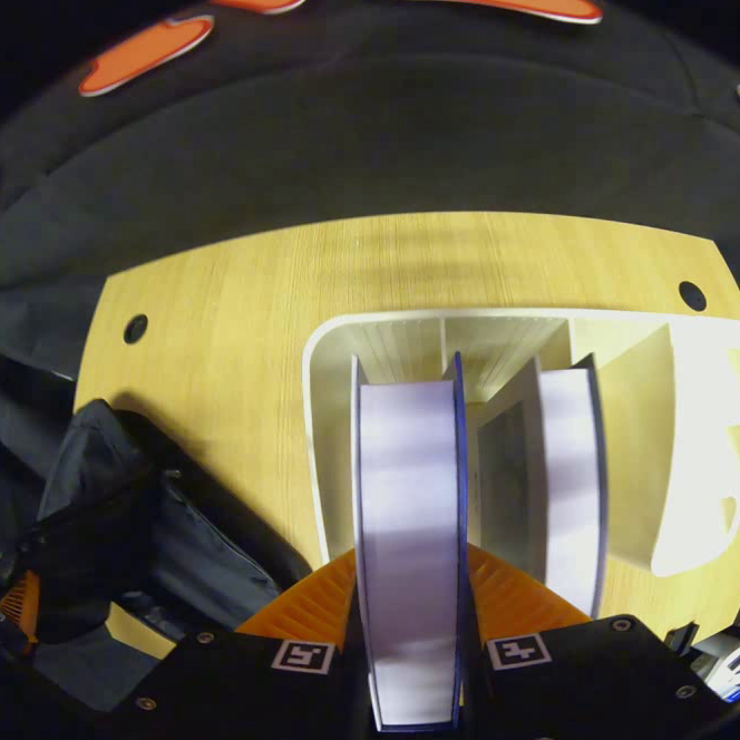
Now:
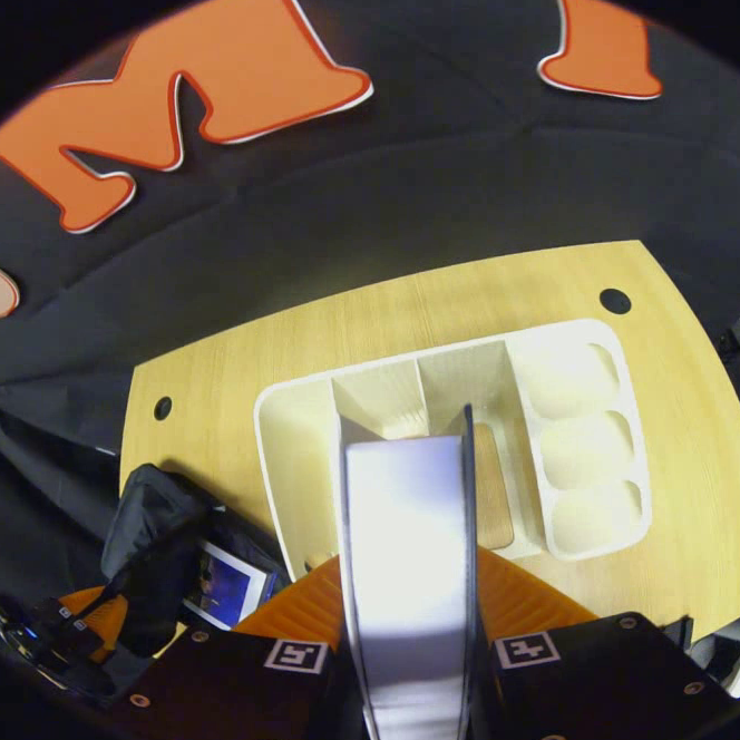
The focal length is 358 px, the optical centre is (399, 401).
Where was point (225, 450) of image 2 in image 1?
[210, 386]
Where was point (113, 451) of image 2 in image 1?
[69, 376]
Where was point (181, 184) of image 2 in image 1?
[276, 31]
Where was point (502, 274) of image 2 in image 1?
[583, 238]
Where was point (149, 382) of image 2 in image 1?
[123, 296]
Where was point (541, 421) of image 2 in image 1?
[677, 427]
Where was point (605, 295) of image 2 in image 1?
[683, 287]
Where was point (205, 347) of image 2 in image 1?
[202, 259]
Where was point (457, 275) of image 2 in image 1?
[535, 226]
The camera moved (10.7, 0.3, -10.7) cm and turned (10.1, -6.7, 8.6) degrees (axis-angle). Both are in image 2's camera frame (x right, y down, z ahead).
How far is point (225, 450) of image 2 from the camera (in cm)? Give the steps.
In image 1: (210, 386)
Lens distortion: too large to triangulate
Depth: about 53.7 cm
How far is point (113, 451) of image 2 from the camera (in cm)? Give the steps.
In image 1: (69, 376)
Lens distortion: too large to triangulate
Depth: about 90.2 cm
